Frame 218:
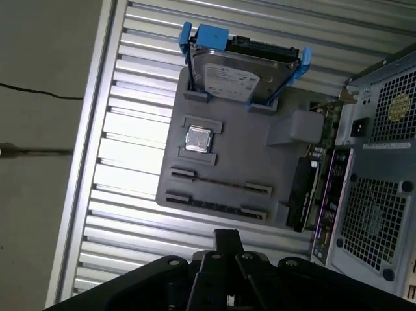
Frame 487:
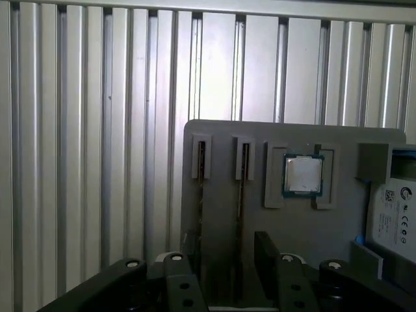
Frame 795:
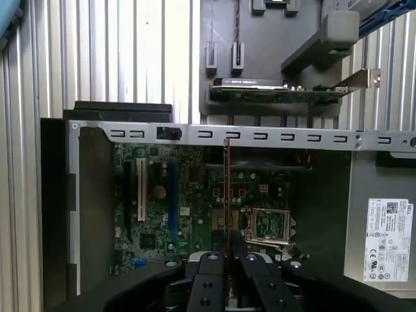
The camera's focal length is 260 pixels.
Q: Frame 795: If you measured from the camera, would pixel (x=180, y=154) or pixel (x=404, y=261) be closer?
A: Pixel (x=404, y=261) is nearer the lens.
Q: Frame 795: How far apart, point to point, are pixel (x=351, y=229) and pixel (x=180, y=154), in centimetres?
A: About 22.6 centimeters apart.
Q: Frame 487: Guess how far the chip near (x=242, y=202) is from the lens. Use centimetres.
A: It's roughly 23.0 centimeters from the lens.
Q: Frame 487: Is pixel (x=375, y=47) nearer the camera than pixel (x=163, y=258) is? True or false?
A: false
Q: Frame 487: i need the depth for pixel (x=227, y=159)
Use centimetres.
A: The depth is 22.7 centimeters.
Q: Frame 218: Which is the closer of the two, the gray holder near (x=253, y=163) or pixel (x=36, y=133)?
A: Looks like the gray holder near (x=253, y=163).
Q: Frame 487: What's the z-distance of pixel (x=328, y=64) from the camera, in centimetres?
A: About 23.6 centimeters from the camera.
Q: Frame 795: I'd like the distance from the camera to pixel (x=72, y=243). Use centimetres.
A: Approximately 21.4 centimeters.
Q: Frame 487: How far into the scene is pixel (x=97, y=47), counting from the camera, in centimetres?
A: Around 22.7 centimeters.
